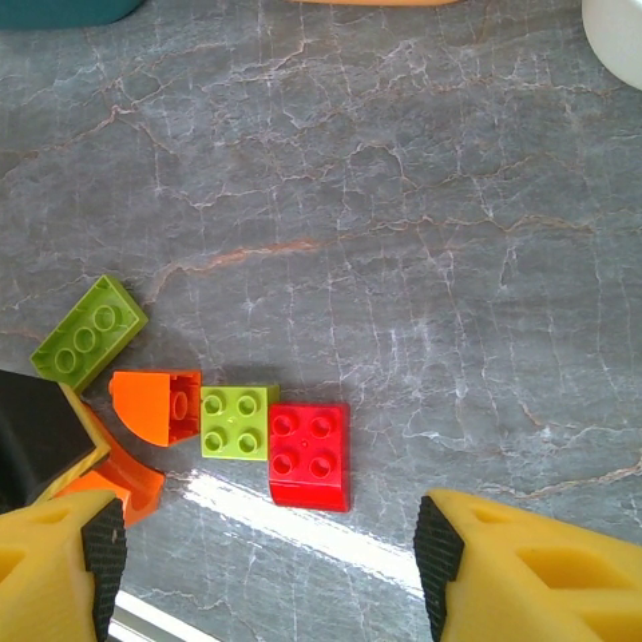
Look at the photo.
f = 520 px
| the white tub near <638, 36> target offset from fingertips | 11.4cm right, 8.0cm up, 11.3cm forward |
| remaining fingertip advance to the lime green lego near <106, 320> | 16.9cm |
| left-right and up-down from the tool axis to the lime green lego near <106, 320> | 8.2cm left, 4.5cm down |
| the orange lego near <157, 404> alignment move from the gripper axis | 4.8cm left, 6.1cm down |
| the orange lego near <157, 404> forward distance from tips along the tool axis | 11.9cm |
